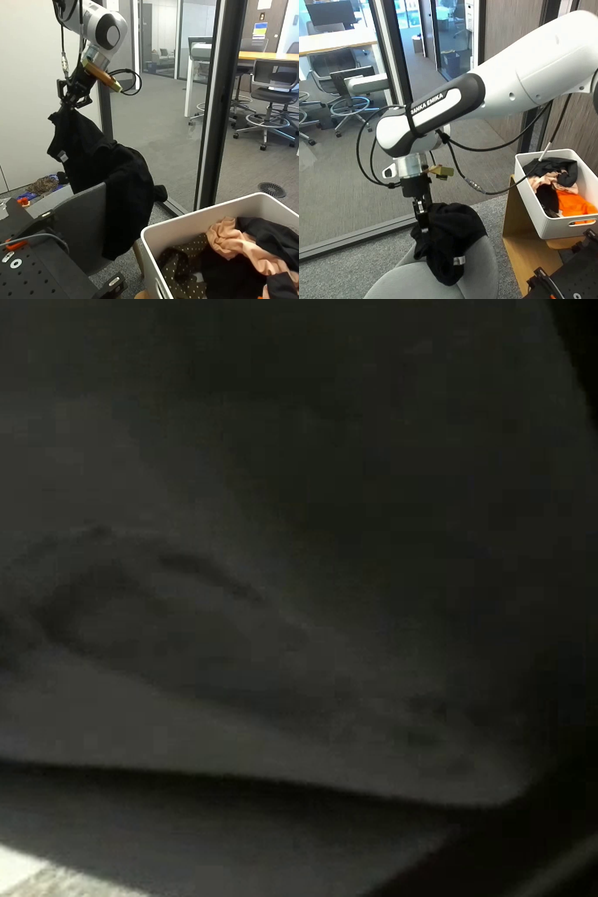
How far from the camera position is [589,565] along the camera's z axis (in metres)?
0.152

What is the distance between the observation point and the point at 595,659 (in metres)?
0.154

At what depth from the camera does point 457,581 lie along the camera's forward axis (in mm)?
157

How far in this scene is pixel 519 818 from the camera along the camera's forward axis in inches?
4.52

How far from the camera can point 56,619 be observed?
0.179 meters

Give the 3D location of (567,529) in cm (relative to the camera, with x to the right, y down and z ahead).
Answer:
(3.2, -0.8, 15.3)

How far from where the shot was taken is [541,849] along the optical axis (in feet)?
0.359

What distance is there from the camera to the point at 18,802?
0.190 m

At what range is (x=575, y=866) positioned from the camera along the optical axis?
0.108 metres

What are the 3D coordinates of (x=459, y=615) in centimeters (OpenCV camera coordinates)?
(1.9, 0.2, 15.8)

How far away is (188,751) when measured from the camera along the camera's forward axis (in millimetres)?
177
